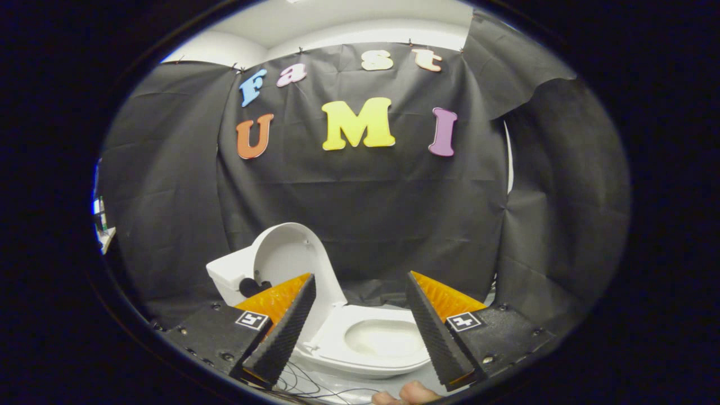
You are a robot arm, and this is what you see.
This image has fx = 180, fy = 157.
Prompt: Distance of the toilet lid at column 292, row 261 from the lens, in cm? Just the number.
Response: 47.5

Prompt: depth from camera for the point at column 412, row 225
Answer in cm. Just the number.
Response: 99.7

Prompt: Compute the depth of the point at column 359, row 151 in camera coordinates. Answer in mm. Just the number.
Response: 912

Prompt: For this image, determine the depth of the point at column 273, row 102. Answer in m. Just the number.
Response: 0.903

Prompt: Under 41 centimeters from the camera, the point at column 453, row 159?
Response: Nope

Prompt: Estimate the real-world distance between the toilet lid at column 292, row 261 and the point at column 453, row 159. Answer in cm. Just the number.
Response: 90.7

